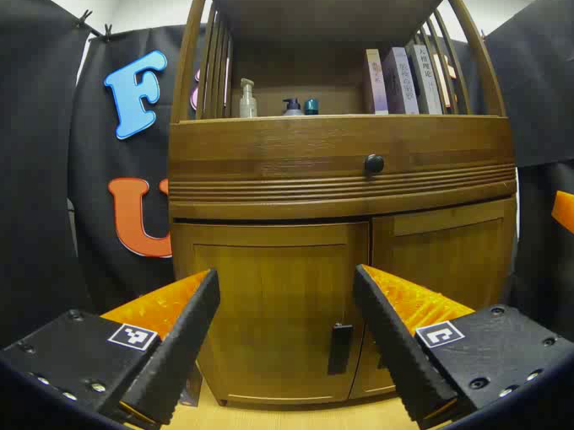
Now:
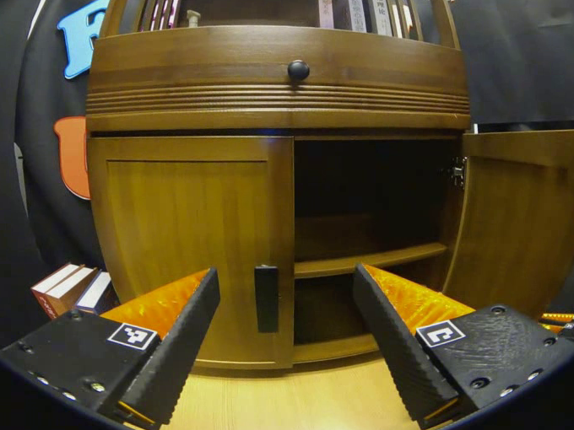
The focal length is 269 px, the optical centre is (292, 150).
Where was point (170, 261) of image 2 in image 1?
[252, 327]
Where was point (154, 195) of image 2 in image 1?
[242, 275]
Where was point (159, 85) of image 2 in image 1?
[243, 178]
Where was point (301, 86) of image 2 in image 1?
[375, 176]
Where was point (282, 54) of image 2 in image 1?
[355, 146]
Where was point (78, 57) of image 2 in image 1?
[130, 118]
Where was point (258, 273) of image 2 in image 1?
[335, 332]
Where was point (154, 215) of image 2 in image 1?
[240, 291]
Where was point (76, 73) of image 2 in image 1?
[129, 134]
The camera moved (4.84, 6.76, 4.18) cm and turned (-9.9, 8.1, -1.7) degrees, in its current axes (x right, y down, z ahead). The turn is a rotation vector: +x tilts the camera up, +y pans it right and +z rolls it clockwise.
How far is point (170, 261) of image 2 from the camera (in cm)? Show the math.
Same point in image 1: (252, 327)
Lens distortion: too large to triangulate
Depth by eye ≈ 30.7 cm
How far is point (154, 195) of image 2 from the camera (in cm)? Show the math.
Same point in image 1: (242, 275)
Lens distortion: too large to triangulate
Depth by eye ≈ 29.4 cm
